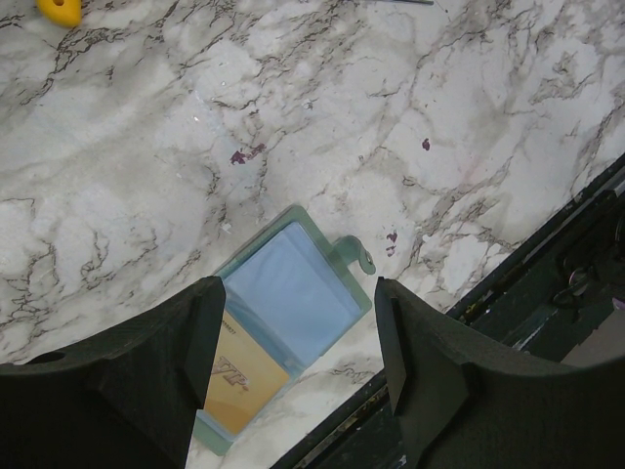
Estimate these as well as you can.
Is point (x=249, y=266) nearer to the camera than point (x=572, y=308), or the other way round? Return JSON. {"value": "point (x=249, y=266)"}
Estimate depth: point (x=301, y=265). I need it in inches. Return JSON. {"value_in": 10.8}
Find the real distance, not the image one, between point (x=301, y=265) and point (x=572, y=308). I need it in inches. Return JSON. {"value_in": 12.6}
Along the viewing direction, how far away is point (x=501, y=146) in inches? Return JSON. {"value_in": 13.4}
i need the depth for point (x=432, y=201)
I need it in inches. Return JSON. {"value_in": 12.6}
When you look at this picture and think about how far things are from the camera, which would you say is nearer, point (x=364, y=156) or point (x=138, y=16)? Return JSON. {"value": "point (x=138, y=16)"}
